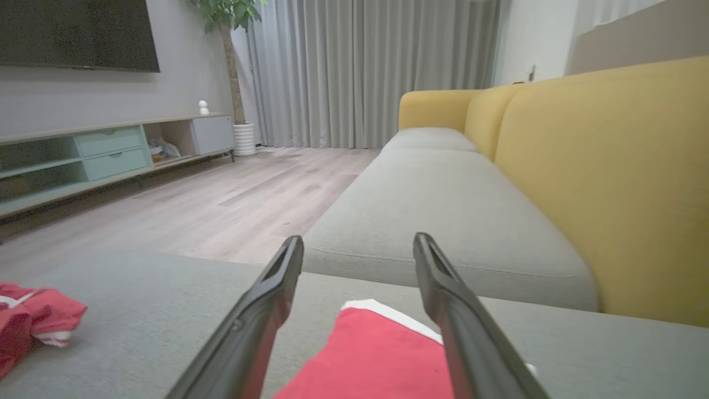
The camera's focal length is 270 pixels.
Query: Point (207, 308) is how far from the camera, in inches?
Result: approx. 12.5 inches
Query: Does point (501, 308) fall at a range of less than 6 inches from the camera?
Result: nope
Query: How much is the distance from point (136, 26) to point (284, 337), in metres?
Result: approx. 2.891 metres
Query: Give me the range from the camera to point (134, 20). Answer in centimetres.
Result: approx. 200.5 centimetres
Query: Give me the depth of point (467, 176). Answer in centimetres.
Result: approx. 90.8 centimetres
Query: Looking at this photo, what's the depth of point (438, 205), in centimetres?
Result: approx. 64.0 centimetres
